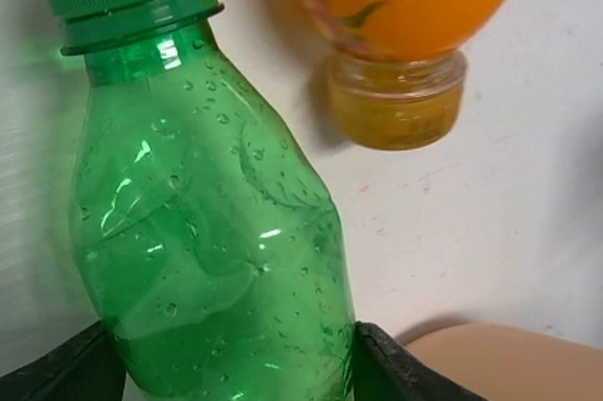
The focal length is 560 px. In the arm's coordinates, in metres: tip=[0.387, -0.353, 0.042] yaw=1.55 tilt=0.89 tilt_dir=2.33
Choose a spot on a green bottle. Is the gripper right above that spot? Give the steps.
Green bottle: pixel (214, 294)
Going straight down, the gripper lands at: (238, 333)
Gap right in the picture ≈ -0.026 m
Gap up in the picture ≈ 0.024 m
Picture right, in the arm's axes = (cos(yaw), sin(yaw)) = (cos(1.55), sin(1.55)) = (0.021, 1.000)
Picture up, in the arm's axes = (-sin(yaw), cos(yaw)) = (-1.000, 0.021)
Move = gap right × picture right + gap up × picture up = -0.026 × (0.021, 1.000) + 0.024 × (-1.000, 0.021) = (-0.025, -0.025) m
New position = tip + move = (0.387, -0.353) + (-0.025, -0.025) = (0.362, -0.378) m
Length of the move = √((-0.025)² + (-0.025)²) = 0.035 m
Lined up (within 0.02 m)? 0.035 ≥ 0.02, so no
